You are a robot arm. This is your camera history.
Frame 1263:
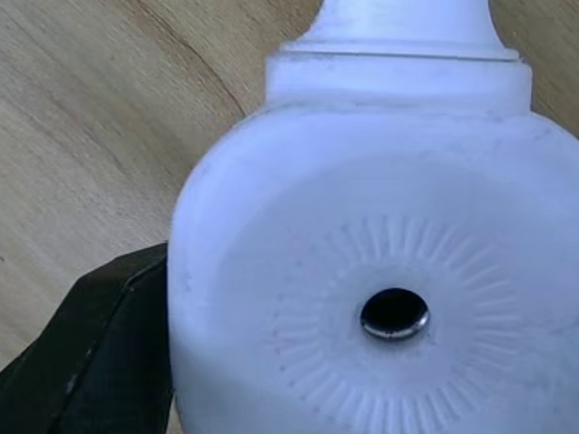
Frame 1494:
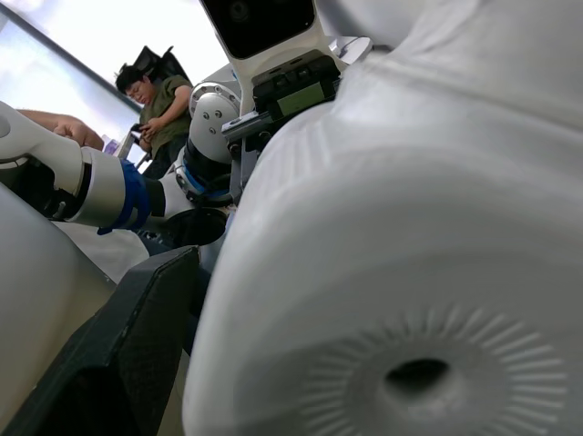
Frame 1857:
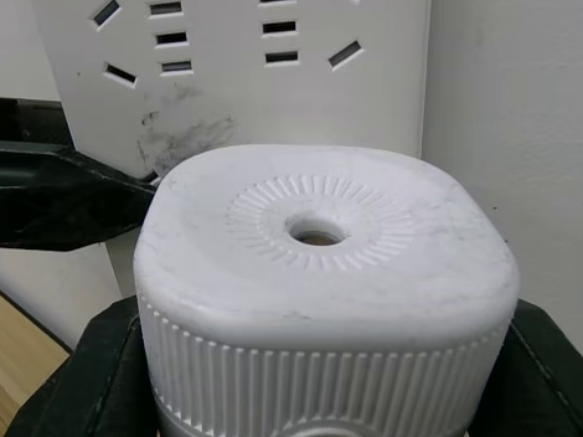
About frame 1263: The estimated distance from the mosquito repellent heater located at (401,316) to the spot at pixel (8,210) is 8 cm.
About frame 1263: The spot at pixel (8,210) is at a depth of 12 cm.
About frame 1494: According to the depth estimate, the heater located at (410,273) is 5 cm from the camera.
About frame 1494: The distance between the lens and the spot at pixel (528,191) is 4 cm.
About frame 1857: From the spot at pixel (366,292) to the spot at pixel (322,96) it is 6 cm.
